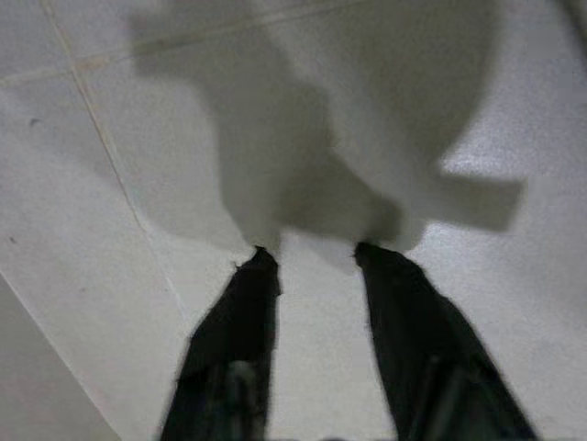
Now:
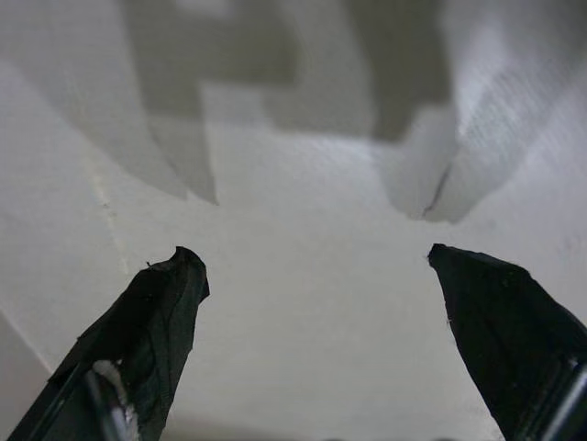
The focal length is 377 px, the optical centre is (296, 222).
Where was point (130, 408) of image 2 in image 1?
on the gripper
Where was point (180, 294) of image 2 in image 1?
on the gripper
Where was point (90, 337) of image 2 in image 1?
on the gripper
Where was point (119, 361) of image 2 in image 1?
on the gripper
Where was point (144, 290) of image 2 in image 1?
on the gripper
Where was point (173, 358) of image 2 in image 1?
on the gripper
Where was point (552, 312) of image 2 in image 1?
on the gripper
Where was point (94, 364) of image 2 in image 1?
on the gripper
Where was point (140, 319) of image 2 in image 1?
on the gripper
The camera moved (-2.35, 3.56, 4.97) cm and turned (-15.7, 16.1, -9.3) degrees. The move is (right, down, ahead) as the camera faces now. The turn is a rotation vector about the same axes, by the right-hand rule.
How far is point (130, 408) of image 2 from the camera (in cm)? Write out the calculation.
Same point in image 1: it moves with the camera, so can't triangulate
Estimated depth: about 6.5 cm
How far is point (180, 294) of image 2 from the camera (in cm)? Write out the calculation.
Same point in image 1: it moves with the camera, so can't triangulate
Estimated depth: about 8.2 cm
